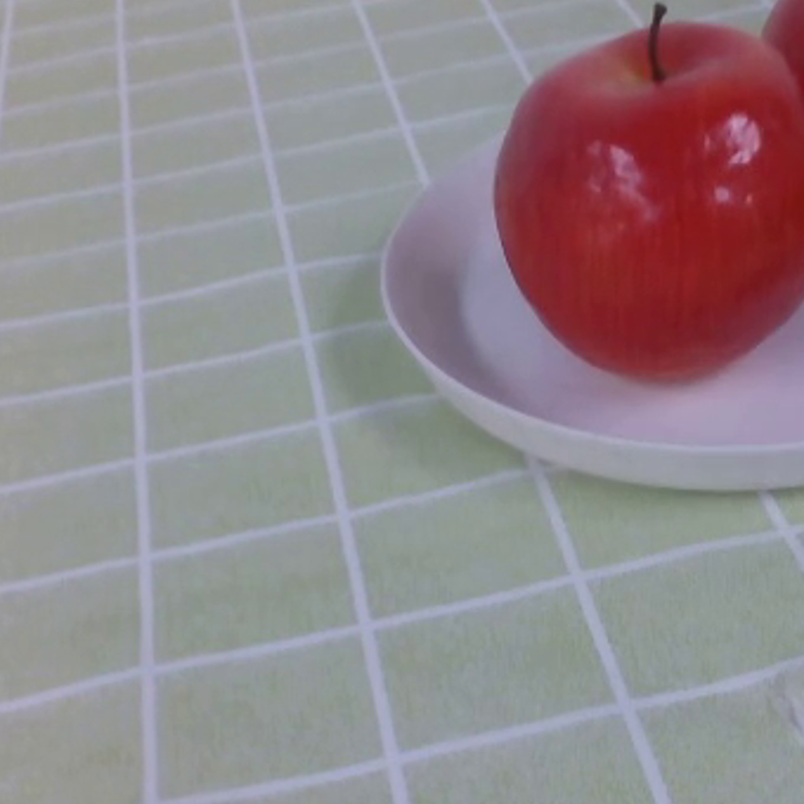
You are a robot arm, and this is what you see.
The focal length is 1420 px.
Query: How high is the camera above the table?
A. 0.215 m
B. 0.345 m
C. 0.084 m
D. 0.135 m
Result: A
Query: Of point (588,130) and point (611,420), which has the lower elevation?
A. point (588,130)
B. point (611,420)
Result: B
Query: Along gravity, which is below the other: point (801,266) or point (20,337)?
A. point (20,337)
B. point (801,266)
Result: A
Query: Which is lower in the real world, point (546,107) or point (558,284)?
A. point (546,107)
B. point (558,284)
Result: B
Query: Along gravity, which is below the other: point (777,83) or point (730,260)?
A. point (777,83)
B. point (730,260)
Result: B
